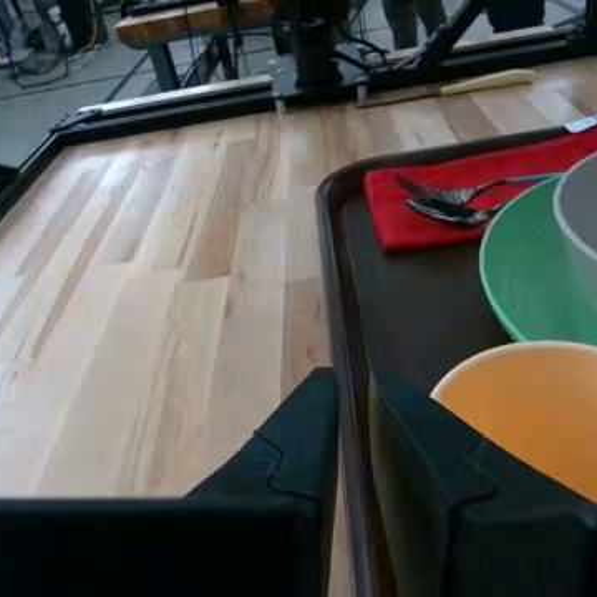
The lateral offset of the soft red cloth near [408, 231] from the gripper fingertips is 0.065 m right.
Counting only the direction the gripper points, the soft red cloth is ahead of the jaw tips by 0.313 m.
Depth-wise, along the approach, the smooth orange plastic cup lies in front of the fingers by 0.069 m.
The side offset from the fingertips to the smooth orange plastic cup works out to 0.083 m right.
